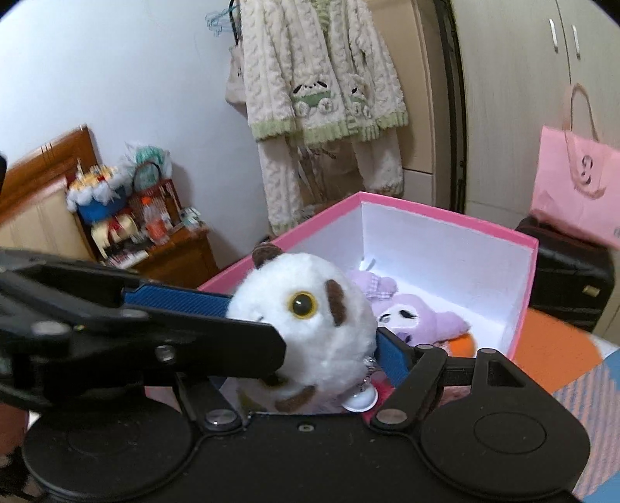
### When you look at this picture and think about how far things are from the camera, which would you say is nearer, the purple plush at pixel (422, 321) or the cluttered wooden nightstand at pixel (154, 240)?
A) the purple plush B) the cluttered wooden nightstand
A

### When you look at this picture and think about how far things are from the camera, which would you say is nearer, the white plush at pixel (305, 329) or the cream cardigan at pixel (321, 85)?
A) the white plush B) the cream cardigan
A

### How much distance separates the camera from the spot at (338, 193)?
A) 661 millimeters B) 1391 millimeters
B

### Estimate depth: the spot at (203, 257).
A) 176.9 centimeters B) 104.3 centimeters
B

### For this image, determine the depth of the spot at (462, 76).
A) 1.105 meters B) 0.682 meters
B

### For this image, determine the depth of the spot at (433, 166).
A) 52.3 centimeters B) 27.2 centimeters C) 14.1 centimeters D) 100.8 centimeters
D

